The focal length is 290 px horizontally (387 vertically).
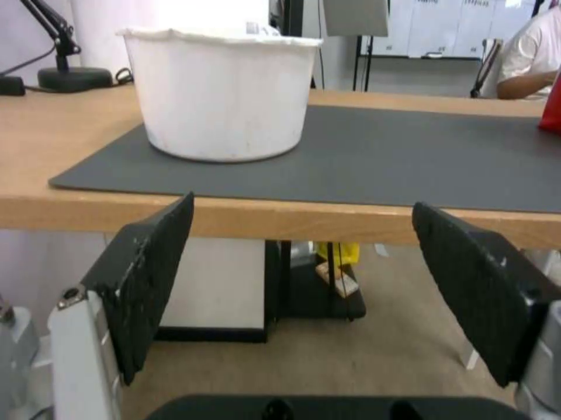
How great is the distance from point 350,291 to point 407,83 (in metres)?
2.441

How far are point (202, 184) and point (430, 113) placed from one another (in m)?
0.535

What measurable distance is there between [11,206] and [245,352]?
960mm

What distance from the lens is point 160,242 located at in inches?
3.95

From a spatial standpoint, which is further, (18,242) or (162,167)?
(18,242)

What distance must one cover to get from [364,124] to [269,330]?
2.871 ft

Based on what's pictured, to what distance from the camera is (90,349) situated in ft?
0.208

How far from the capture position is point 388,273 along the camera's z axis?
153.7cm

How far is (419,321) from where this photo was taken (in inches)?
50.18

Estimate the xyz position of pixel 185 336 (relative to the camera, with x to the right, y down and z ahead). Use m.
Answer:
(-0.380, 0.381, 1.139)

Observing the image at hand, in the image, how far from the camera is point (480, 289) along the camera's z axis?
8.7cm

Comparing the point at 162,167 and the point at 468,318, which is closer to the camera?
the point at 468,318

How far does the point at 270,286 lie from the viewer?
1.187 meters

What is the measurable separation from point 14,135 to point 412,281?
158.1cm

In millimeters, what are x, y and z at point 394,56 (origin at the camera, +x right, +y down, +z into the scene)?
(1141, -1158, 2831)

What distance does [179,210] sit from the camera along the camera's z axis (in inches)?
4.60

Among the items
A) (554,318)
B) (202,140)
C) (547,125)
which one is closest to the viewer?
(554,318)

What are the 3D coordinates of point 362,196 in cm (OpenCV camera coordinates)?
(7.9, -1.1, 27.5)

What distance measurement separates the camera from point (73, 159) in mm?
318

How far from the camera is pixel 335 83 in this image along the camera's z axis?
307.1 cm

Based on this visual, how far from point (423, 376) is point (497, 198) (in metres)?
0.965

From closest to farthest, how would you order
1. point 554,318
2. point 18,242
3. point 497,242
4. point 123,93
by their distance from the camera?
point 554,318
point 497,242
point 123,93
point 18,242

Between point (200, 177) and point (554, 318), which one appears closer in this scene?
point (554, 318)
